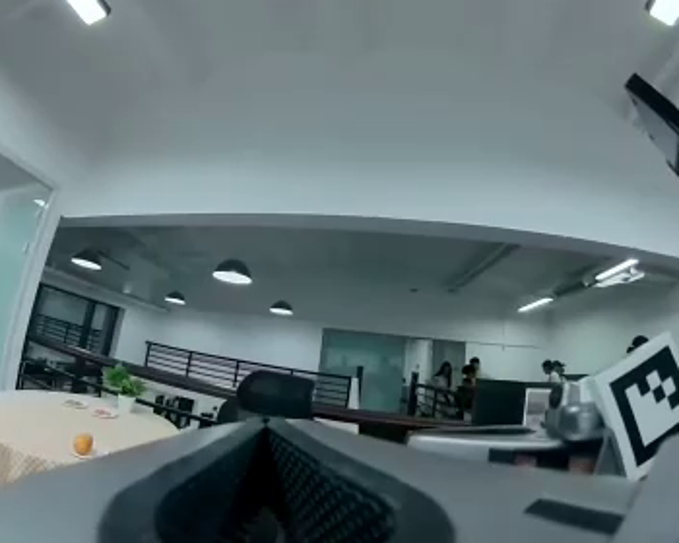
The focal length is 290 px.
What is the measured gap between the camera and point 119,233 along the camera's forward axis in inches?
204.50

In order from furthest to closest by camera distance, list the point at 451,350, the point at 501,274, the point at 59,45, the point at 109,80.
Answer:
the point at 451,350
the point at 501,274
the point at 109,80
the point at 59,45

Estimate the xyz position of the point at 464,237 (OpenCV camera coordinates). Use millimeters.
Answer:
(835, -222, 1959)

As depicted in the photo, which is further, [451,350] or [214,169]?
[451,350]

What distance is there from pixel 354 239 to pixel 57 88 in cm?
497.8

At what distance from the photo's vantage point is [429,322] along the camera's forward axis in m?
7.342

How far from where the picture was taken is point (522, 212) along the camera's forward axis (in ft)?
6.084

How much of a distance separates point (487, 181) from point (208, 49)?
2603mm

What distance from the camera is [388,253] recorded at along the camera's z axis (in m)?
6.079

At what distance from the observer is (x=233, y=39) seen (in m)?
2.103

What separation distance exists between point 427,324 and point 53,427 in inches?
292.09

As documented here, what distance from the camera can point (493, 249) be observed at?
545.0 cm

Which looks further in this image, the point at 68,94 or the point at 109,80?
the point at 109,80

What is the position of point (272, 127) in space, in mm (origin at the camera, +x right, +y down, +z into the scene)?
(-483, -1146, 2124)

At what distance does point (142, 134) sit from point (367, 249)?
453.6cm

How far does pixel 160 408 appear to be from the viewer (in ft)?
5.250

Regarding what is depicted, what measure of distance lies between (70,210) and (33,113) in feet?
3.206

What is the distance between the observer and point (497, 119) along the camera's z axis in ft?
6.853

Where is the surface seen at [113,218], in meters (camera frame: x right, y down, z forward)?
(-1.897, -0.481, 1.986)

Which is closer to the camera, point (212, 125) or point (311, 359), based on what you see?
point (212, 125)

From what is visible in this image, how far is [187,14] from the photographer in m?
1.786

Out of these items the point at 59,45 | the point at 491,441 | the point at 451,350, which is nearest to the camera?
the point at 491,441

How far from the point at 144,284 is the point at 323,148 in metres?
5.031
